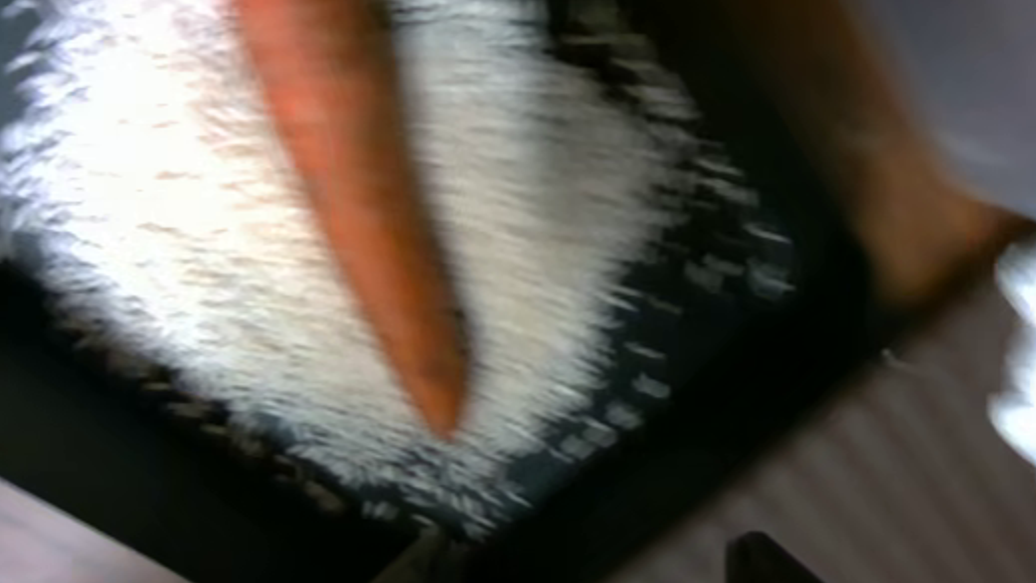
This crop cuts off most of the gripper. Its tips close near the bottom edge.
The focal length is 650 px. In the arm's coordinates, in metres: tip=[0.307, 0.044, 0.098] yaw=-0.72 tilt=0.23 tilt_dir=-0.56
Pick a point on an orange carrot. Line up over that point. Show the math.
Orange carrot: at (314, 24)
Going straight down, the gripper lands at: (504, 305)
Gap right in the image ≈ -0.041 m
Gap up in the image ≈ 0.074 m
Image right, in the arm's axes = (cos(yaw), sin(yaw)) = (cos(-0.72), sin(-0.72)) = (0.752, -0.659)
Image up, in the arm's axes = (-sin(yaw), cos(yaw)) = (0.659, 0.752)
Move = gap right × image right + gap up × image up = -0.041 × (0.752, -0.659) + 0.074 × (0.659, 0.752) = (0.018, 0.083) m
New position = tip + move = (0.307, 0.044) + (0.018, 0.083) = (0.325, 0.127) m
Distance to move = √(0.018² + 0.083²) = 0.085 m
Lined up before moving (within 0.02 m)? 0.085 ≥ 0.02, so no
